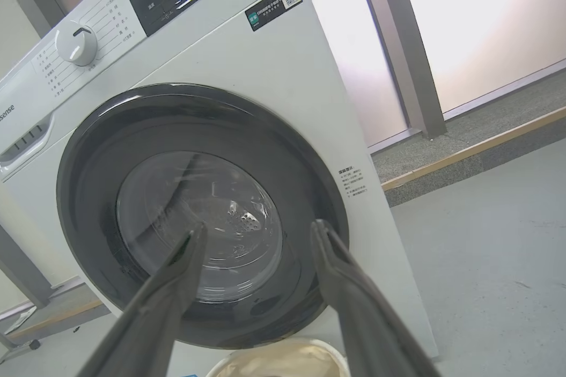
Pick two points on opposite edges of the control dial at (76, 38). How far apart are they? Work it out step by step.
Actual span: about 5.6 cm
Endpoints: (67, 61), (82, 25)
Span in pixels = sqrt((82 - 67)^2 + (61 - 25)^2) = 39 px
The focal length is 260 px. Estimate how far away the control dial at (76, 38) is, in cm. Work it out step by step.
Depth = focal length * actual span / span in pixels = 260 * 5.6 / 39 = 37.3 cm
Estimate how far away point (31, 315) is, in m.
1.487
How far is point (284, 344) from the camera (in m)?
0.499
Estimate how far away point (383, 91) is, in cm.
121.8
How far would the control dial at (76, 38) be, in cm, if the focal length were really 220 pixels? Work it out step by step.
Depth = focal length * actual span / span in pixels = 220 * 5.6 / 39 = 31.6 cm
